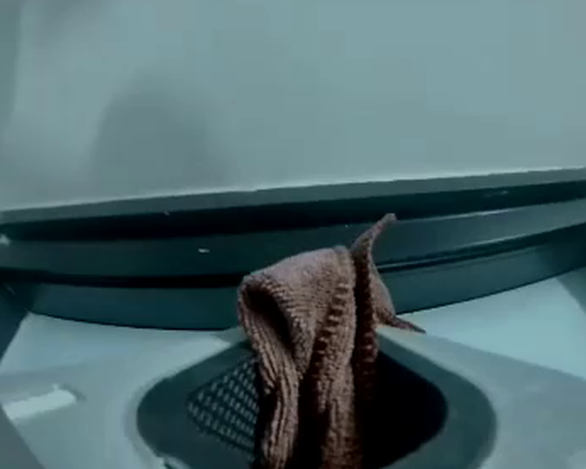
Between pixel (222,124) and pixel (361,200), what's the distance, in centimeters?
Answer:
13.9 centimeters or so.
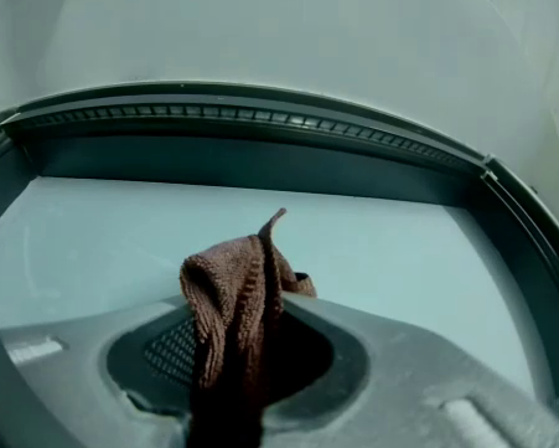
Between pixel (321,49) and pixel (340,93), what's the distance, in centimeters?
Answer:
6.3 centimeters or so.
